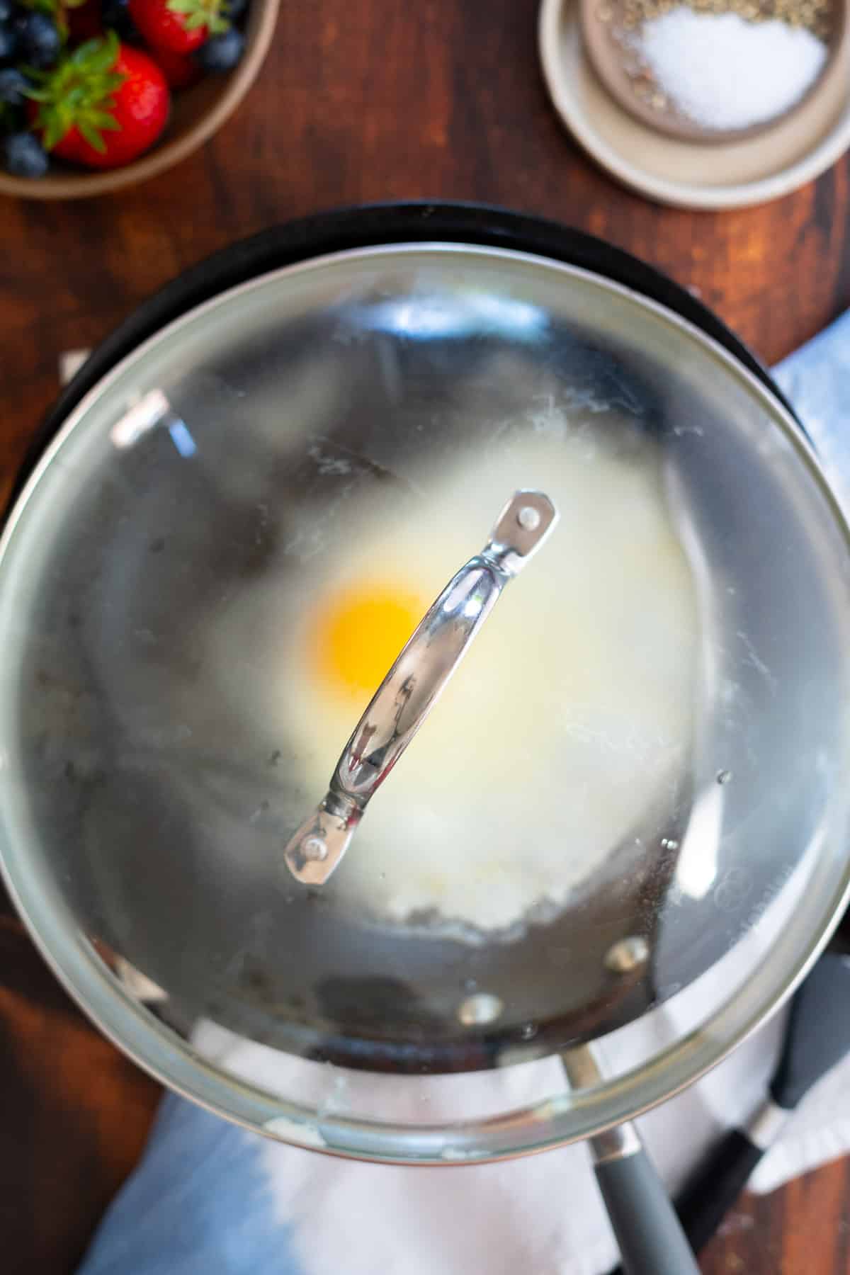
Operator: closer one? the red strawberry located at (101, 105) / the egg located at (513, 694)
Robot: egg
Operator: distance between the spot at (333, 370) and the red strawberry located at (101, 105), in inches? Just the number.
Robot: 4.7
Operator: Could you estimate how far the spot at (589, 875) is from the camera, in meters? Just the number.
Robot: 0.391
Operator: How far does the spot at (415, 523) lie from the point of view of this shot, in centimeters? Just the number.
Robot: 39.7
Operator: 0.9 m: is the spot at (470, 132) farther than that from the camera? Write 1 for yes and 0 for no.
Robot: 0
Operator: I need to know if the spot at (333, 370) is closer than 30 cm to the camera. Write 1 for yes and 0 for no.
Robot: 0
